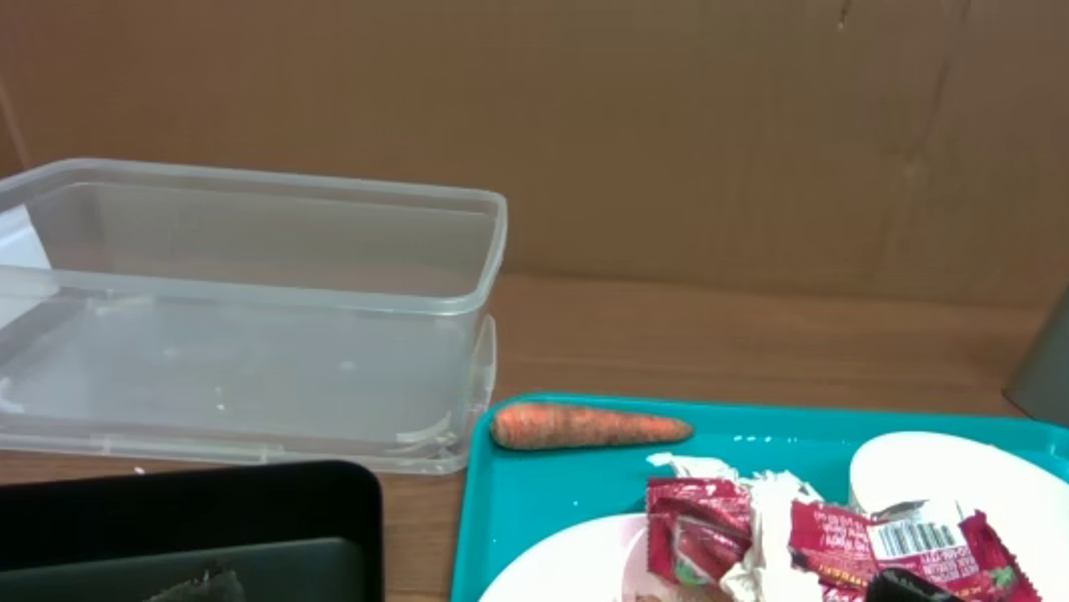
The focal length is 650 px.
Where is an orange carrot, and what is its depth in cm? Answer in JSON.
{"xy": [528, 424], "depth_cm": 36.8}
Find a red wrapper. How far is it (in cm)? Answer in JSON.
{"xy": [849, 544], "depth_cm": 26.0}
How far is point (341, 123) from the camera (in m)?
0.548
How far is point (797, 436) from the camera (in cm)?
41.6
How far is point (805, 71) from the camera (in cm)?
53.1
